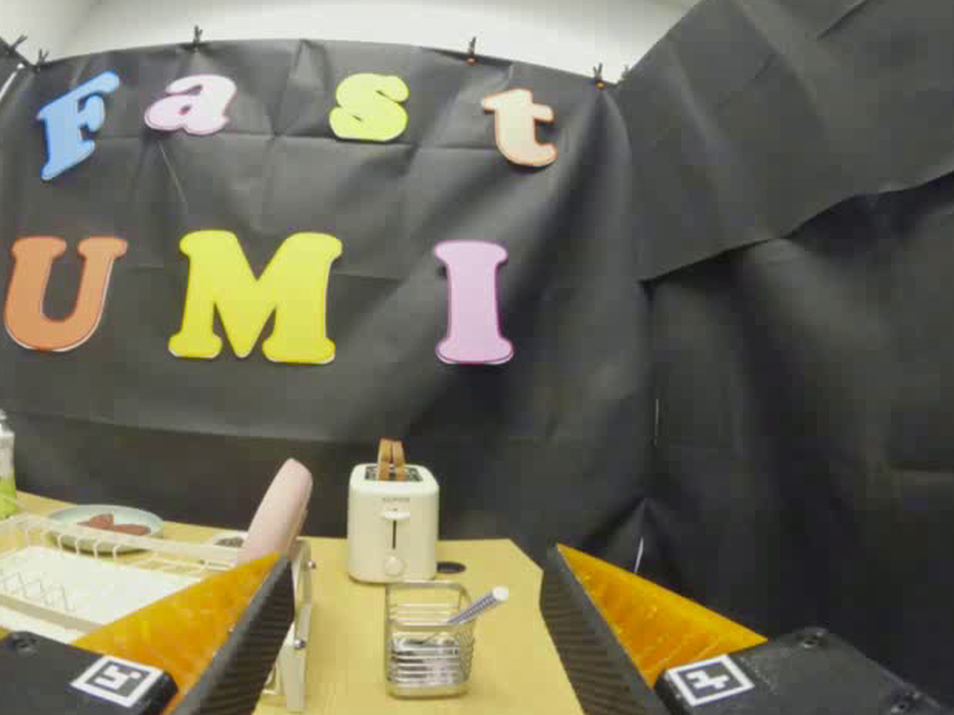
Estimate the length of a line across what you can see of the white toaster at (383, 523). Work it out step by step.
Actual size ≈ 12.0 cm
Opposite edges: (347, 522), (436, 525)
Size in pixels = √((436 − 347)² + (525 − 522)²) = 89 px
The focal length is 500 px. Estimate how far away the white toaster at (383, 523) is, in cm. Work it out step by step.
Depth = focal length × actual size / size in pixels = 500 × 12.0 / 89 = 67.4 cm
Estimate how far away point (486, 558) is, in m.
0.725
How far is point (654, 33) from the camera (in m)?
1.227
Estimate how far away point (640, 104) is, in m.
1.058
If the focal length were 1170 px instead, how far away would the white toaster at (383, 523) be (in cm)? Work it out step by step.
Depth = focal length × actual size / size in pixels = 1170 × 12.0 / 89 = 157.8 cm
